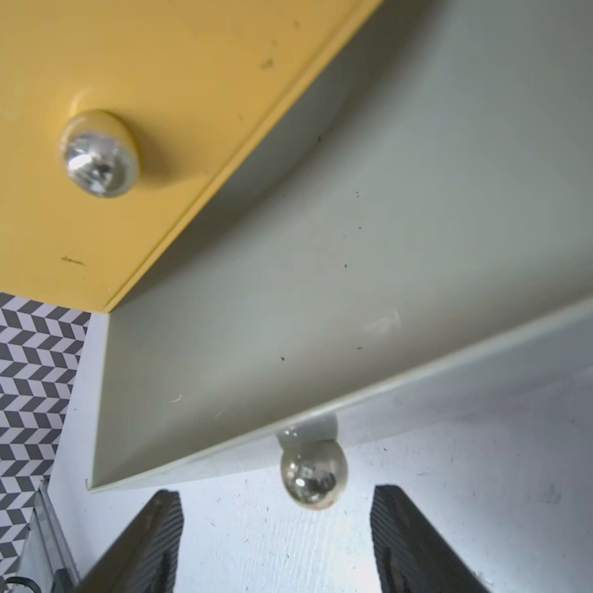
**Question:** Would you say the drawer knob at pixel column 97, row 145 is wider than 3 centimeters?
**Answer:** No.

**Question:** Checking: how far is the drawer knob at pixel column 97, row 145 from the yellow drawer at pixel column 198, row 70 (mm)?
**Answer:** 29

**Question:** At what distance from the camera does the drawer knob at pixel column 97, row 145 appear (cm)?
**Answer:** 7.9

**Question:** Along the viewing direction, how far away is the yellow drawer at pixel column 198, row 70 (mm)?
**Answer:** 77

